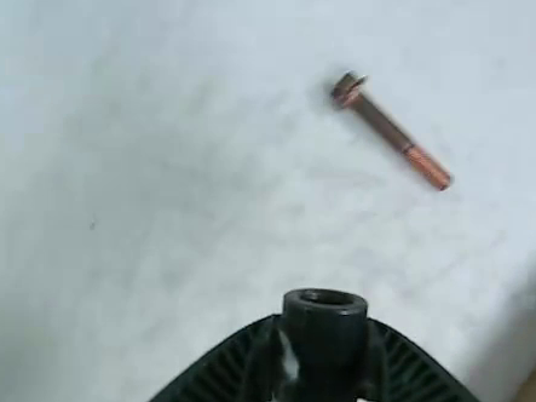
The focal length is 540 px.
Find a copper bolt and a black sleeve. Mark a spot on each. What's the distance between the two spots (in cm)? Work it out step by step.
Copper bolt: pixel (391, 131), depth ~ 25.2 cm
Black sleeve: pixel (318, 372), depth ~ 12.2 cm
Difference across the image ~ 8.6 cm
Depth difference = 25.2 - 12.2 = 13.0 cm
Distance = sqrt(difference across the image**2 + depth difference**2) = sqrt(8.6**2 + 13.0**2) = 15.6 cm
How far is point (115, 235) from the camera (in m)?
0.23
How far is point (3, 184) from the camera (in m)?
0.22
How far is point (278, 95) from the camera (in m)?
0.26
